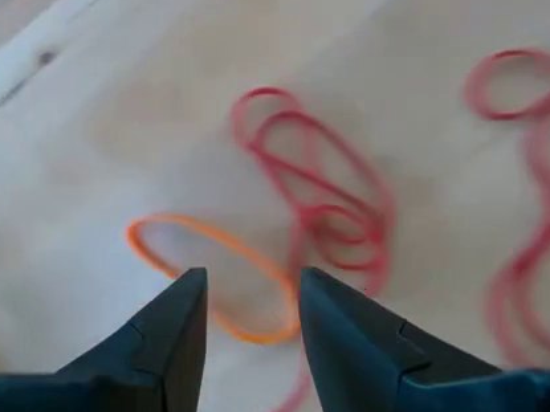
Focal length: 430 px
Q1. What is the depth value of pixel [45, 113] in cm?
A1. around 17.6 centimetres

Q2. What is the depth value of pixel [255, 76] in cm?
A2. around 17.3 centimetres

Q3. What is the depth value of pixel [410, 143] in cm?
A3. around 17.2 centimetres

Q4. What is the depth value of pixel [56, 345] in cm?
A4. around 17.5 centimetres

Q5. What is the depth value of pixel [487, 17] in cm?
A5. around 17.1 centimetres

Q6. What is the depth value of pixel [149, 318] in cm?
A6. around 7.3 centimetres

